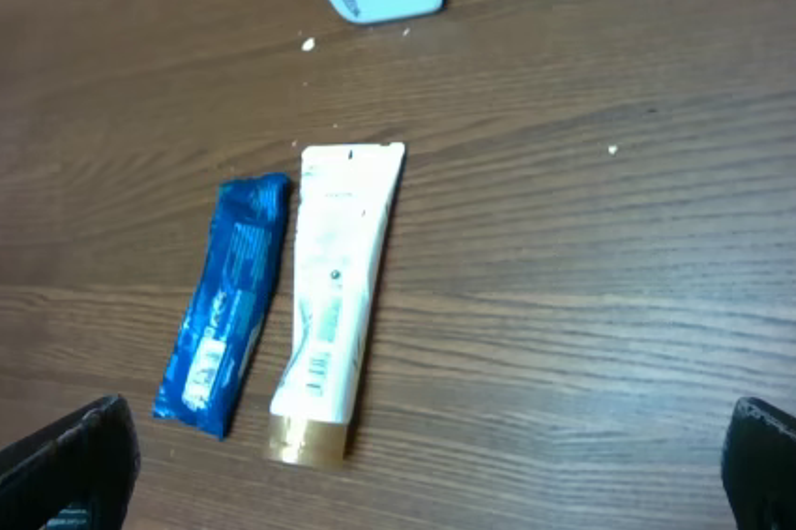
Question: I'm wondering whether the blue packet is less wide than 10 centimetres. Yes or no?
Answer: yes

Question: Length of the blue packet (centimeters)? A rough figure will do. Leave out the unit.
Answer: 18

Question: How far would I have to move to get from the blue packet @ (231,300) to the white tube @ (347,171) in a straight line (centimeters)? A rough figure will do. Leave out the unit.
Answer: 12

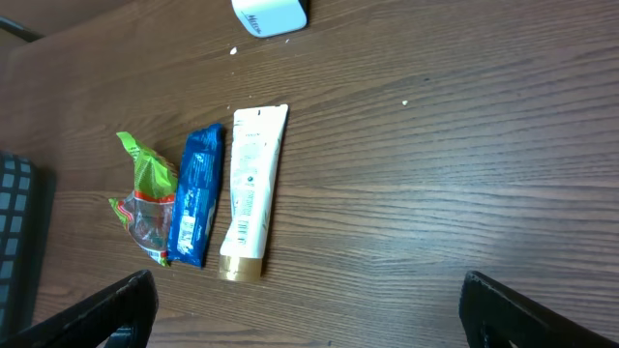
Question: I'm wondering whether the white tube is less wide than 8 centimetres. Yes or no?
Answer: yes

Question: Length of the white tube (centimeters)? A rough figure will do. Leave out the unit.
Answer: 21

Question: How far would I have to move to get from the green snack packet @ (142,211) to the white tube @ (258,121) in a straight line (centimeters)? A rough figure will do. Leave out the unit.
Answer: 19

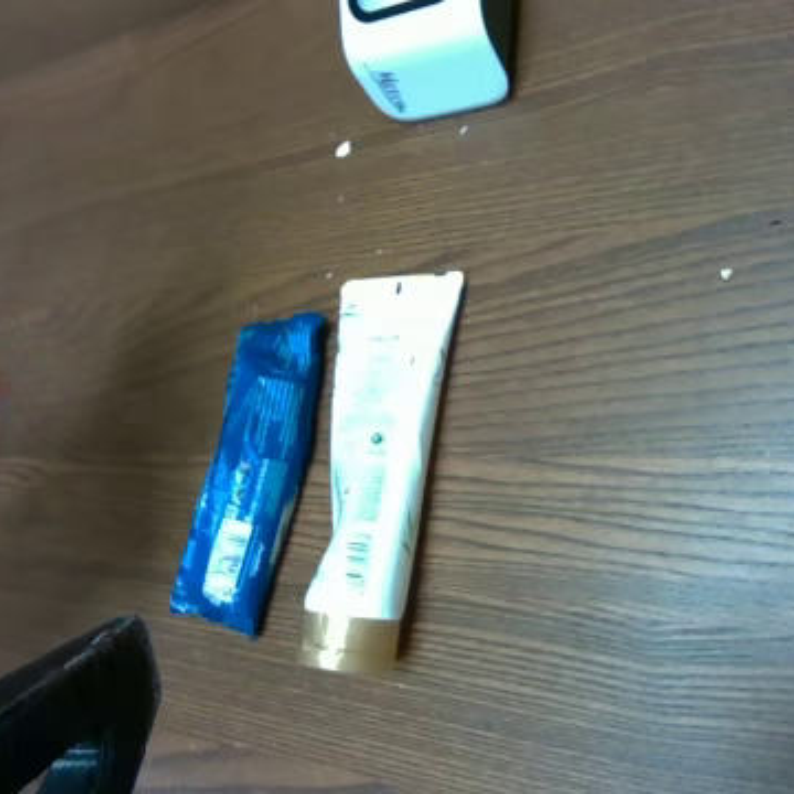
Question: I'm wondering whether the tube @ (400,309) is less wide than 2 centimetres. Yes or no?
Answer: no

Question: Length of the tube @ (400,309) (centimeters)? A rough figure will do. Leave out the unit.
Answer: 21

